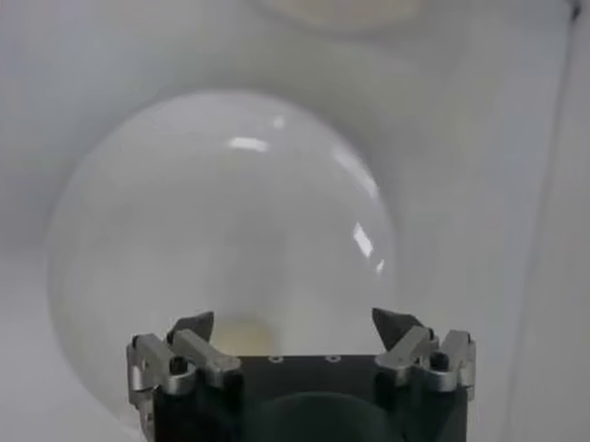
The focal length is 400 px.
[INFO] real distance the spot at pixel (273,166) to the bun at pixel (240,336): 16.2 centimetres
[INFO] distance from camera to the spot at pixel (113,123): 33.5 centimetres
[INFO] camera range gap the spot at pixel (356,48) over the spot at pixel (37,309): 8.9 centimetres
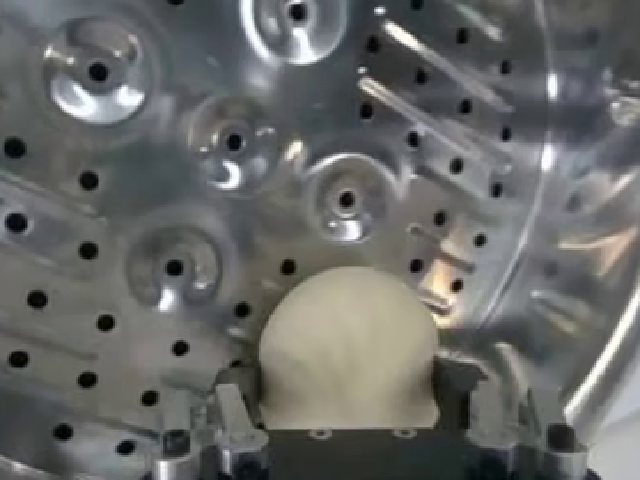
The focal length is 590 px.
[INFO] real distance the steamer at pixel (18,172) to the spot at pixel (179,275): 6.6 centimetres
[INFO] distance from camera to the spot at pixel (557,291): 24.5 centimetres
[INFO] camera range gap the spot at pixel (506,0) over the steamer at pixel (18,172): 4.5 centimetres
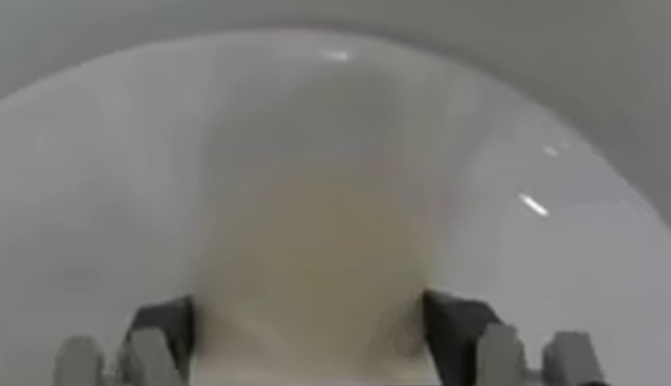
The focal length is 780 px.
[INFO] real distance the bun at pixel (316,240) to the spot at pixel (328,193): 1.5 centimetres
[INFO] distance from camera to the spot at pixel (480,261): 24.8 centimetres
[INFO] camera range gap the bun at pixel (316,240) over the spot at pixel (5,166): 3.4 centimetres
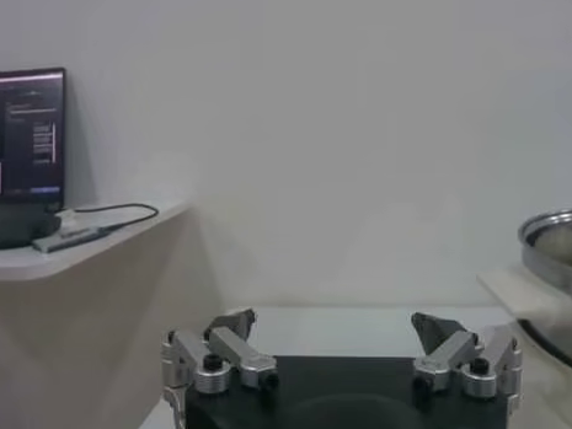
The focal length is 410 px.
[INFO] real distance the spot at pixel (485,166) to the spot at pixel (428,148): 9.8 centimetres
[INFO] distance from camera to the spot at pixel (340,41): 66.2 centimetres
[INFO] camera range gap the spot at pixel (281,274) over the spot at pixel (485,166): 10.5 centimetres
